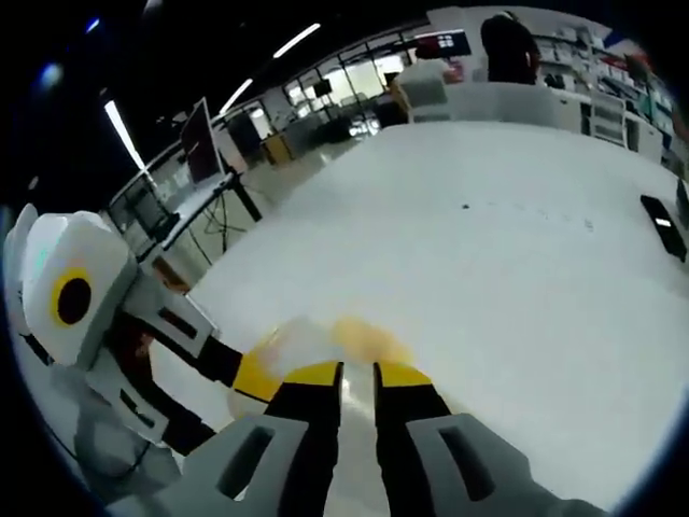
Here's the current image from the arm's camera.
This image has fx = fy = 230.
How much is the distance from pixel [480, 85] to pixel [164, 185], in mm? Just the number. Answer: 5415
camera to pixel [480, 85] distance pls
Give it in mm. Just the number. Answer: 553
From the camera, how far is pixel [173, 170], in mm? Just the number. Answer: 3551
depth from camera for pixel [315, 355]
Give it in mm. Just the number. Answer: 232
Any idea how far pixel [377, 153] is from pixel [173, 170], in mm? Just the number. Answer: 5243
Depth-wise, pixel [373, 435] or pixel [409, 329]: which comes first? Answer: pixel [373, 435]
